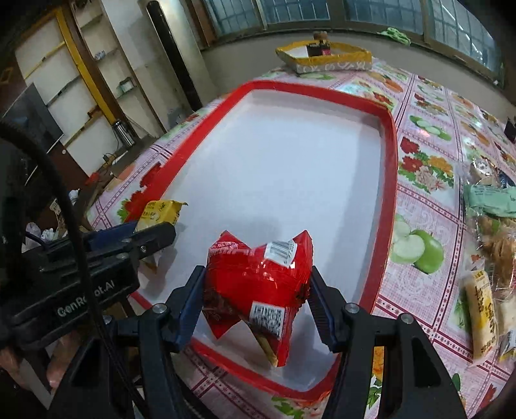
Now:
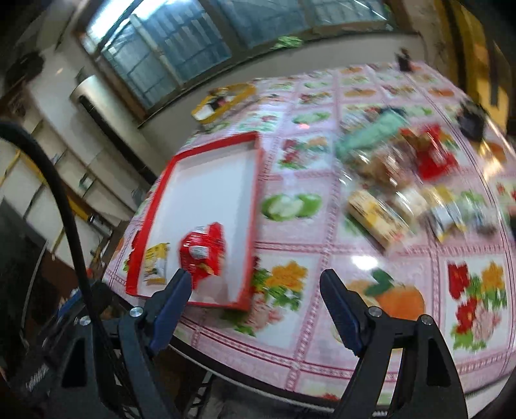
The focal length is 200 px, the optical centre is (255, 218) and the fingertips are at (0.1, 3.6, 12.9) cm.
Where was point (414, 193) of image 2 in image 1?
out of view
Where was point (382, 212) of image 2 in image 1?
[491, 313]
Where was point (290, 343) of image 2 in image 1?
out of view
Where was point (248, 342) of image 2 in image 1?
out of view
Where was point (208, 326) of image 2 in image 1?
[230, 383]
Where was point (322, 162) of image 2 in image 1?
[446, 196]
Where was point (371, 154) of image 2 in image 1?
[499, 229]
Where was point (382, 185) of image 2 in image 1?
[500, 277]
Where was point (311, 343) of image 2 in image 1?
out of view
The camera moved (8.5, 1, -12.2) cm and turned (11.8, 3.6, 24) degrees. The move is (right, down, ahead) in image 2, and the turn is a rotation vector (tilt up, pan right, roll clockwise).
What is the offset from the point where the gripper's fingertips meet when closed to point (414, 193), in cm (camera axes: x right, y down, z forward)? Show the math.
Match in image 1: out of view, so can't triangulate
Estimated depth ~ 16.4 cm
Right of the camera ~ 17.3 cm
Down from the camera ~ -2.8 cm
Offset = (right, down, depth) - fingertips = (17.3, -2.8, 16.4) - (0.1, 3.6, 12.9) = (17.2, -6.4, 3.5) cm
Would the fingertips close on that exact spot? no
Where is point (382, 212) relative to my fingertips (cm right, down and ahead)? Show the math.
Match in image 1: (491, 313)
Lens distortion: too large to triangulate
Estimated depth ~ 18.2 cm
Right of the camera ~ 13.6 cm
Down from the camera ~ -0.7 cm
Offset = (right, down, depth) - fingertips = (13.6, -0.7, 18.2) - (0.1, 3.6, 12.9) = (13.5, -4.3, 5.3) cm
Would the fingertips close on that exact spot? no
